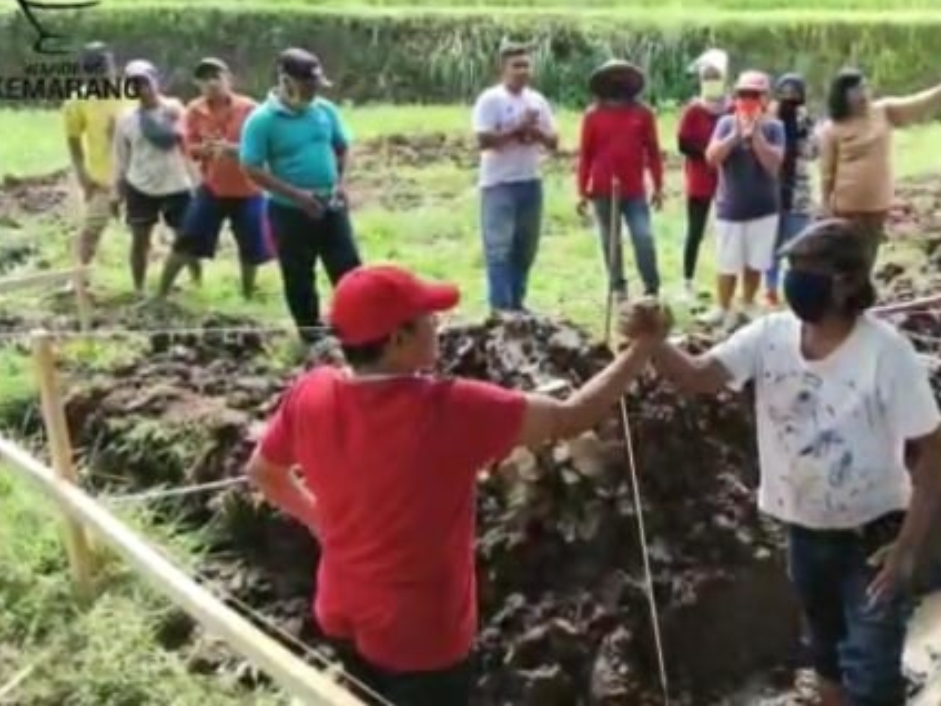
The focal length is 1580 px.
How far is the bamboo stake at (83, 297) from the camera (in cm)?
794.5
